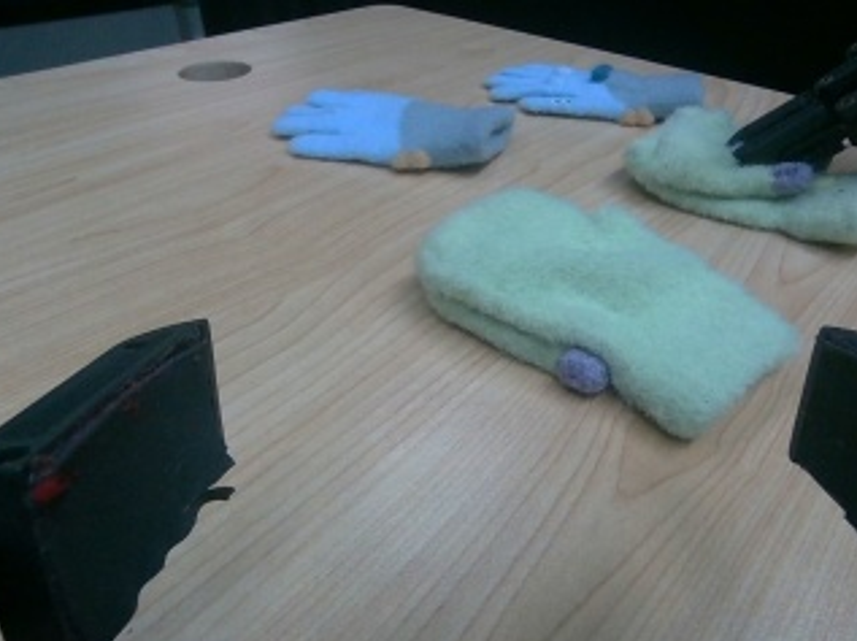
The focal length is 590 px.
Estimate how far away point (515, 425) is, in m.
0.167
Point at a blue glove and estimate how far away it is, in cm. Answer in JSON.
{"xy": [406, 133], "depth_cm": 30.1}
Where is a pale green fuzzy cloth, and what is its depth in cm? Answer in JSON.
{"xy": [552, 277], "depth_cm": 18.3}
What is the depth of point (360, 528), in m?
0.140
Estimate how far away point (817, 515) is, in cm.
14.6
